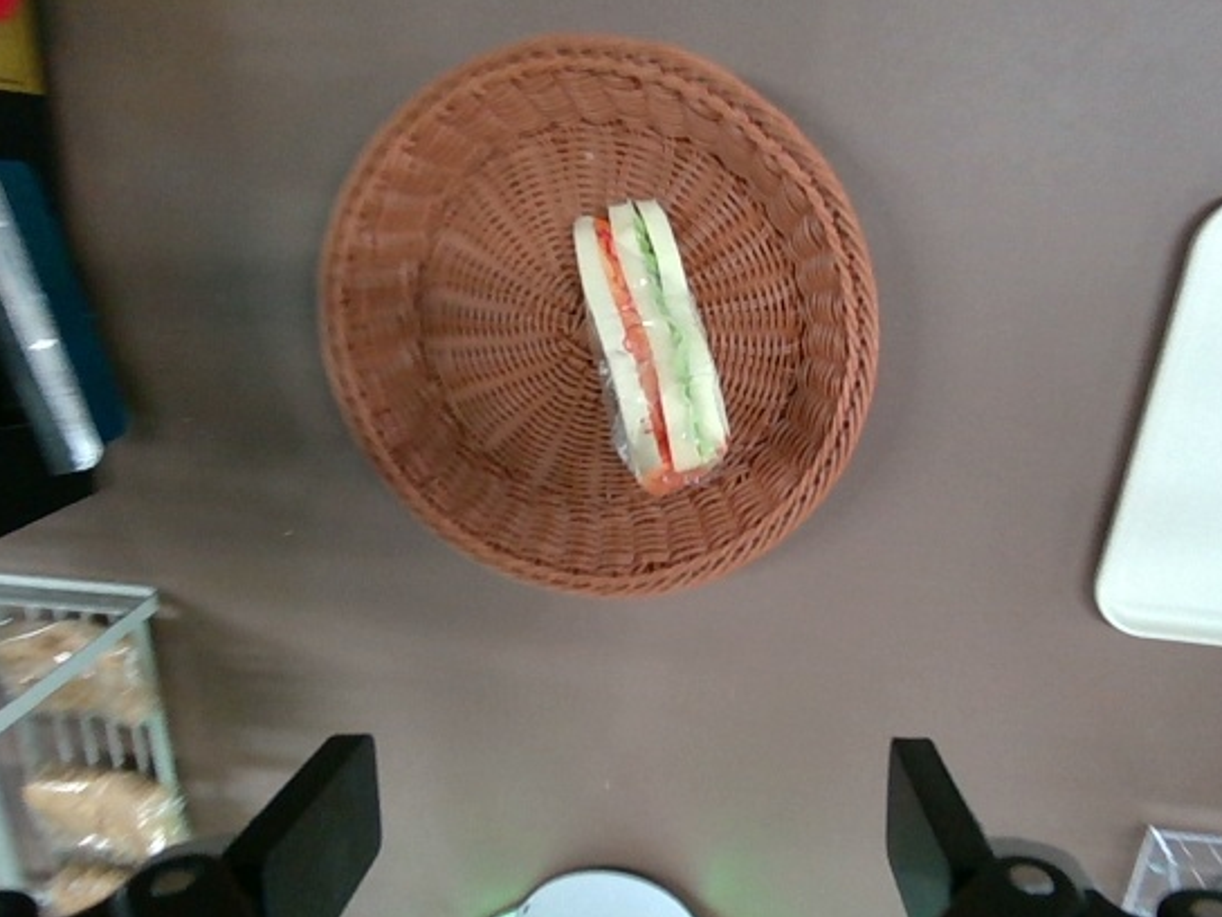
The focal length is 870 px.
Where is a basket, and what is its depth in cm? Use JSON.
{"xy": [452, 347], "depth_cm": 50.3}
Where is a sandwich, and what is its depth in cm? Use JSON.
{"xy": [648, 347], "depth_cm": 40.8}
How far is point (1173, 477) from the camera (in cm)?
50.4
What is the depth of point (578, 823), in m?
0.639
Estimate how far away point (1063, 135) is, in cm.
44.8
